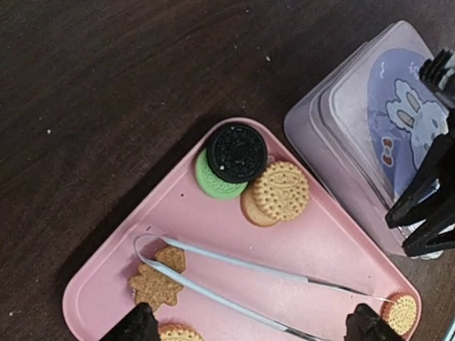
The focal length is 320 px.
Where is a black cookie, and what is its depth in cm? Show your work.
Pixel: (235, 146)
Edge pixels: (206, 152), (267, 152)
Apparent size = 267 - 206 = 61 px
Real size: about 4.6 cm
Distance = focal length * real size / apparent size = 320 * 4.6 / 61 = 24.1 cm
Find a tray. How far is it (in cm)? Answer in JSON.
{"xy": [322, 244], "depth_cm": 27.6}
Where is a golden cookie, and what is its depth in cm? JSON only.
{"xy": [282, 188], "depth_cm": 25.1}
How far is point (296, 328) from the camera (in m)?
0.253
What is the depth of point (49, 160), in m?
0.209
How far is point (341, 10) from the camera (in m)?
0.340
